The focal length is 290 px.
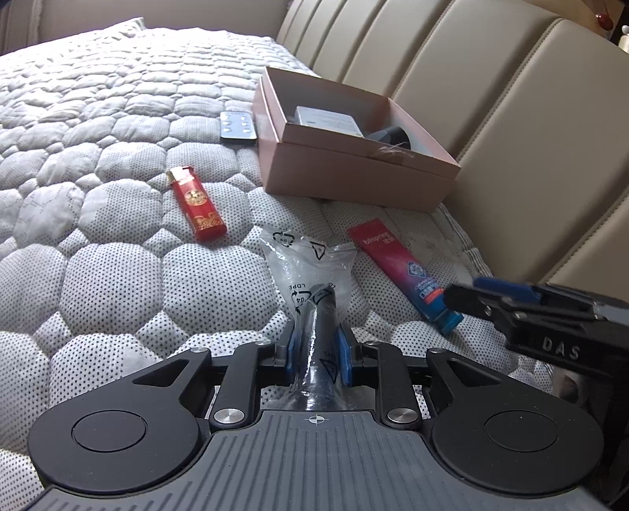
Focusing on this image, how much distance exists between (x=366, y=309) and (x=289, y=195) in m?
0.123

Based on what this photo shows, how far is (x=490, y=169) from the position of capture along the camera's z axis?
0.967 ft

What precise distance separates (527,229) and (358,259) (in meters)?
0.196

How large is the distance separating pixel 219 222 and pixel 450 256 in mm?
224

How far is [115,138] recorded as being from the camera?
24.1 centimetres

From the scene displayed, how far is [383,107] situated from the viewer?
404mm

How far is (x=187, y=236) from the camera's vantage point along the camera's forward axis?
0.640ft

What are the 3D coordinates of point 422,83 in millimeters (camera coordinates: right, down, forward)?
(167, -273, 376)

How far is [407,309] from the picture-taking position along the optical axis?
215 millimetres

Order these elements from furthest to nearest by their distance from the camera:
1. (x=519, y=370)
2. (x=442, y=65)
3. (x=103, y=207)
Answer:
(x=442, y=65)
(x=519, y=370)
(x=103, y=207)

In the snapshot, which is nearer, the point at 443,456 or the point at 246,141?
the point at 443,456

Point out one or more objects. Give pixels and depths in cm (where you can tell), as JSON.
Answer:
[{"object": "open box", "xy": [353, 185], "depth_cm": 26.8}, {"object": "bed", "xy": [118, 275], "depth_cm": 15.0}, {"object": "clear plastic bag", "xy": [310, 271]}]

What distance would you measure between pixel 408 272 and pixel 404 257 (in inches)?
0.65

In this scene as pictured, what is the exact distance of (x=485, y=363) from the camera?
0.652 ft

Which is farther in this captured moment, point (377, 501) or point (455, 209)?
point (455, 209)

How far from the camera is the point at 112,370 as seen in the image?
0.368ft

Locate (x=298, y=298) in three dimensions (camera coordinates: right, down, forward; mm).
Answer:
(-9, 21, 152)

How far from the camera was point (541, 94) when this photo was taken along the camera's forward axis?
21.7 centimetres
